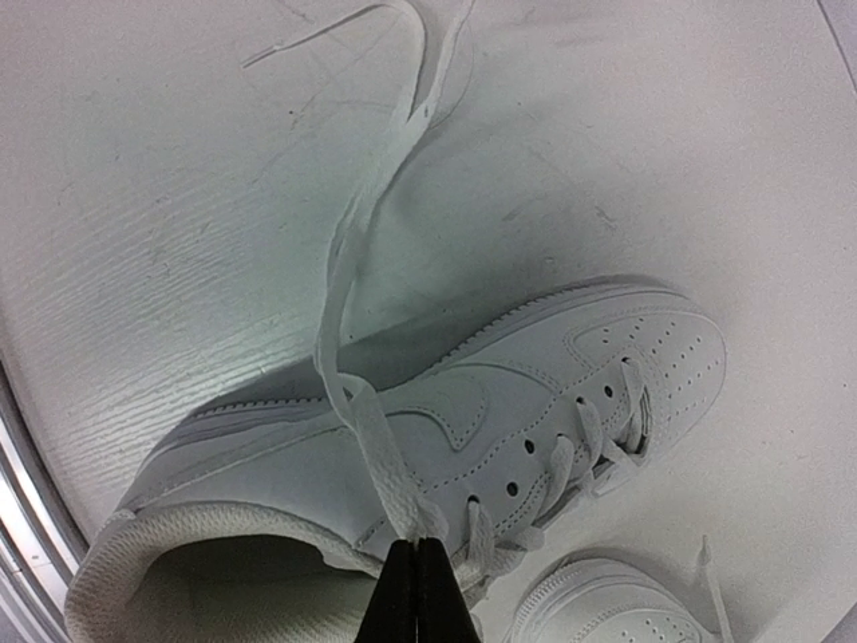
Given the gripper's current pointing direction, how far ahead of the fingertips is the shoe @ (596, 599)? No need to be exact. Around 5 cm
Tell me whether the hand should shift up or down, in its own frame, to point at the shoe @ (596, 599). Down
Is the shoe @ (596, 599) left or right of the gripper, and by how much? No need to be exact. Right: 9 cm
